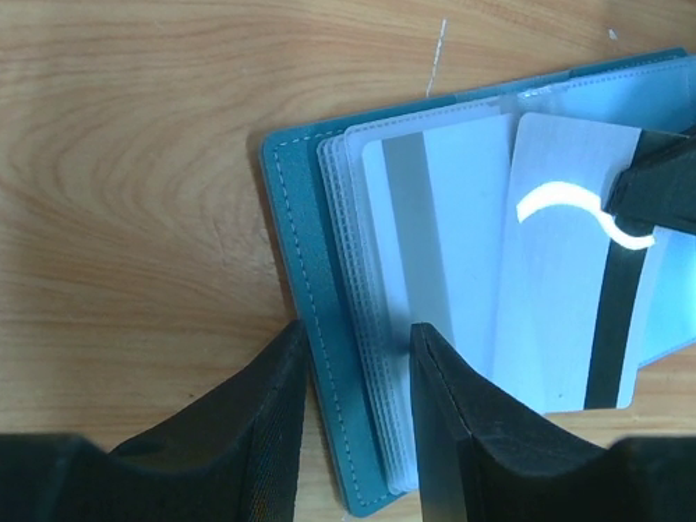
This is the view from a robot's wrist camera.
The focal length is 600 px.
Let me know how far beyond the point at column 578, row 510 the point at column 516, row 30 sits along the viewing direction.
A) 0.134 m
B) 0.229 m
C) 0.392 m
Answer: A)
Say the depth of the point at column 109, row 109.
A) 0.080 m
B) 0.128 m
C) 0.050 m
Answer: B)
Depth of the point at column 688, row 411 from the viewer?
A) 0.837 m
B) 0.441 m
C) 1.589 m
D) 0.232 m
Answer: D)
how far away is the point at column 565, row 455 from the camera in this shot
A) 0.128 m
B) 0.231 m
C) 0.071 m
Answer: C)
